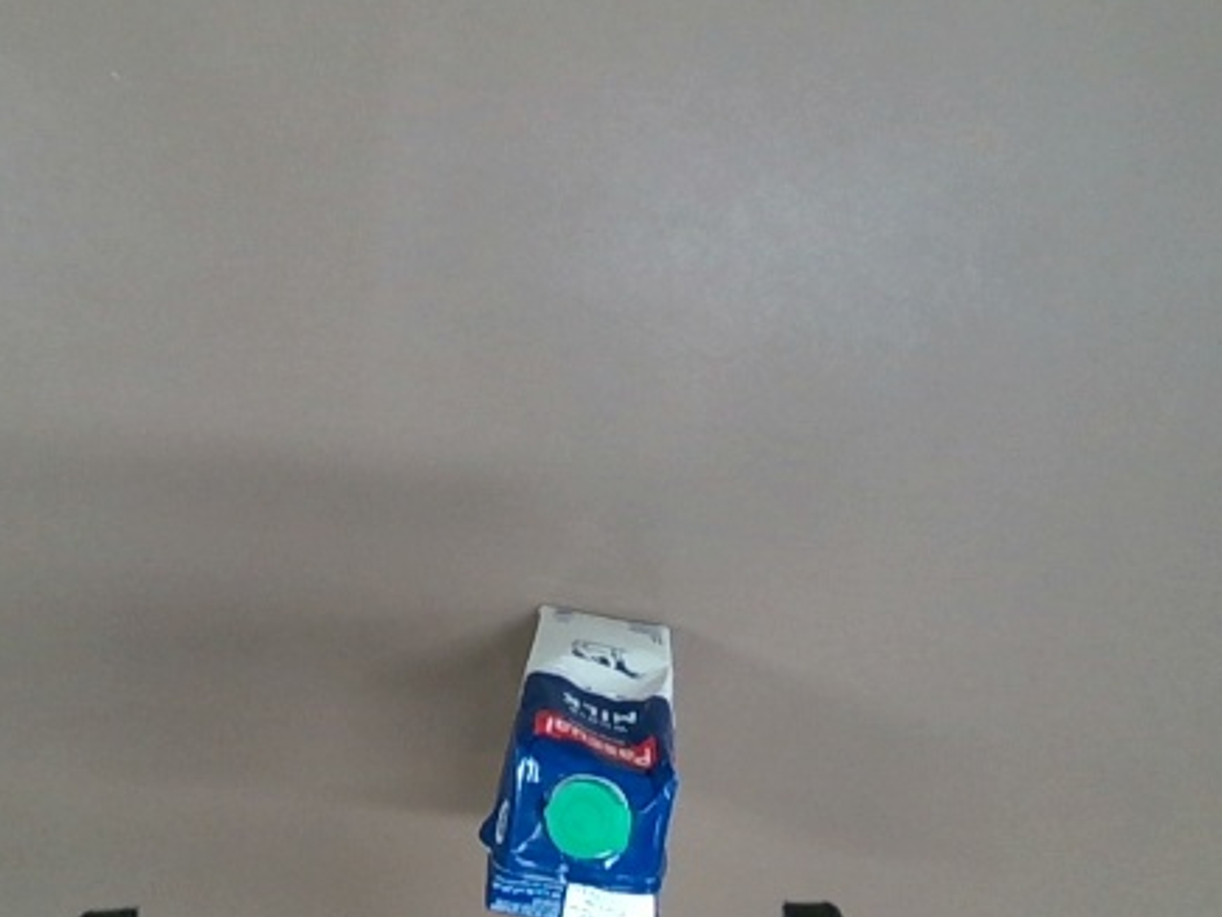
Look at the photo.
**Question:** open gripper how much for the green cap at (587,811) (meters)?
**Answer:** 0.035 meters

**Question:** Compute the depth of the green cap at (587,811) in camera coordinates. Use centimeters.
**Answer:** 44.4 centimeters

